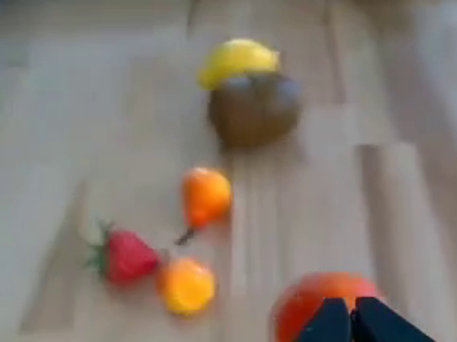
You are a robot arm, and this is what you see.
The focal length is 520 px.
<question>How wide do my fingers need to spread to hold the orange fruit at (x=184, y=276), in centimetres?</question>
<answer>roughly 3.2 centimetres</answer>
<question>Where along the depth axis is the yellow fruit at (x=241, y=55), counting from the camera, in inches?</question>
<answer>roughly 15.0 inches</answer>
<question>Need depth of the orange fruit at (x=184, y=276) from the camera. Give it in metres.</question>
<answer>roughly 0.297 metres</answer>
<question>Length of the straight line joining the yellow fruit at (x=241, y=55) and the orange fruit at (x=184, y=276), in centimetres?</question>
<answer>roughly 17.7 centimetres</answer>
